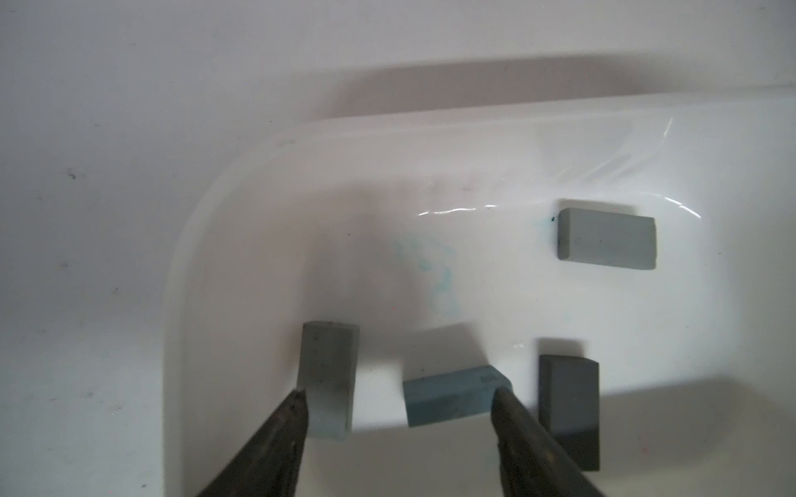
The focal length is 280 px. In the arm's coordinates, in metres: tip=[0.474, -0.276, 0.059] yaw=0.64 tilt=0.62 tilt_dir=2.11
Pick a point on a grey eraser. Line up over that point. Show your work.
Grey eraser: at (328, 378)
Going straight down, the gripper lands at: (390, 369)
Error right in the image ≈ -0.027 m
Error up in the image ≈ 0.000 m
Image right, in the arm's axes = (cos(yaw), sin(yaw)) = (cos(0.64), sin(0.64)) = (0.802, 0.597)
Image up, in the arm's axes = (-sin(yaw), cos(yaw)) = (-0.597, 0.802)
Move = error right × image right + error up × image up = -0.027 × (0.802, 0.597) + 0.000 × (-0.597, 0.802) = (-0.022, -0.016) m
New position = tip + move = (0.474, -0.276) + (-0.022, -0.016) = (0.452, -0.292) m
Length of the move = √((-0.022)² + (-0.016)²) = 0.027 m
Lined up before moving (within 0.02 m)? 0.027 ≥ 0.02, so no
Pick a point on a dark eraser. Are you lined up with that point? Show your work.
Dark eraser: at (568, 409)
Going straight down, the gripper lands at: (390, 369)
Error right in the image ≈ 0.079 m
Error up in the image ≈ -0.016 m
Image right, in the arm's axes = (cos(yaw), sin(yaw)) = (cos(0.64), sin(0.64)) = (0.802, 0.597)
Image up, in the arm's axes = (-sin(yaw), cos(yaw)) = (-0.597, 0.802)
Move = error right × image right + error up × image up = 0.079 × (0.802, 0.597) + (-0.016) × (-0.597, 0.802) = (0.073, 0.034) m
New position = tip + move = (0.474, -0.276) + (0.073, 0.034) = (0.547, -0.242) m
Length of the move = √(0.073² + 0.034²) = 0.081 m
Lined up (within 0.02 m)? 0.081 ≥ 0.02, so no
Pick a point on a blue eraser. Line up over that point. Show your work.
Blue eraser: at (452, 399)
Going straight down, the gripper lands at: (390, 369)
Error right in the image ≈ 0.025 m
Error up in the image ≈ -0.007 m
Image right, in the arm's axes = (cos(yaw), sin(yaw)) = (cos(0.64), sin(0.64)) = (0.802, 0.597)
Image up, in the arm's axes = (-sin(yaw), cos(yaw)) = (-0.597, 0.802)
Move = error right × image right + error up × image up = 0.025 × (0.802, 0.597) + (-0.007) × (-0.597, 0.802) = (0.024, 0.009) m
New position = tip + move = (0.474, -0.276) + (0.024, 0.009) = (0.498, -0.267) m
Length of the move = √(0.024² + 0.009²) = 0.026 m
Lined up before moving (within 0.02 m)? 0.026 ≥ 0.02, so no
